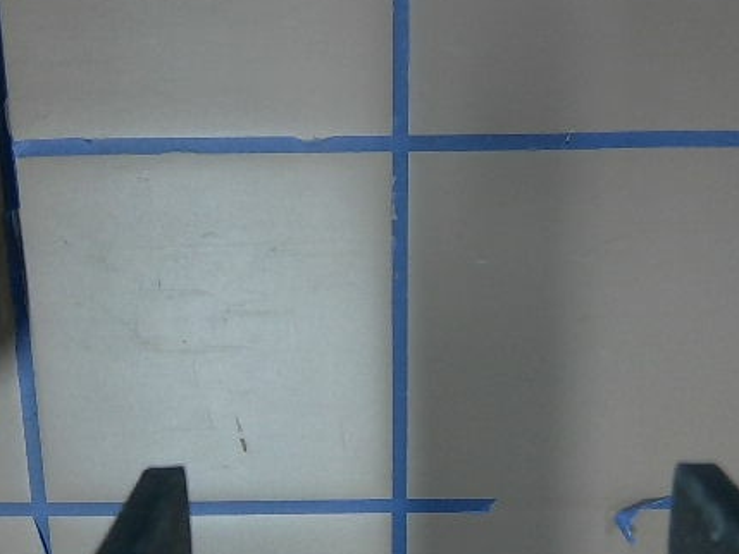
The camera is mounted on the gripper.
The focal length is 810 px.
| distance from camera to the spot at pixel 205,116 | 0.486 m |
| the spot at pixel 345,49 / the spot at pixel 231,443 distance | 0.260 m |
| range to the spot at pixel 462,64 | 0.479 m |
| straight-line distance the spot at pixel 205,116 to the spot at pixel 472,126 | 0.160 m |
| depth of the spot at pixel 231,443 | 0.527 m |
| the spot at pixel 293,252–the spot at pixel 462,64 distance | 0.152 m |
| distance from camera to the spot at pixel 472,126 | 0.486 m |
